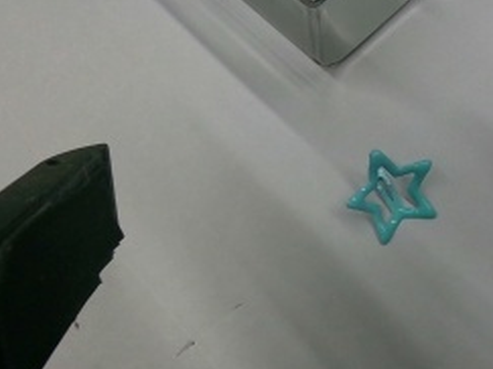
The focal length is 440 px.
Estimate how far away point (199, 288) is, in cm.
13.9
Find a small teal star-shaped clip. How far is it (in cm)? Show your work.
Location: (386, 171)
Opposite edges: (358, 192), (433, 208)
Span in the image = √((433 - 358)² + (208 - 192)²) = 77 px
Actual span ≈ 2.5 cm
Depth = focal length × actual span / span in the image = 440 × 2.5 / 77 = 14.3 cm
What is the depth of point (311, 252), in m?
0.140
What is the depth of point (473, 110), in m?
0.151
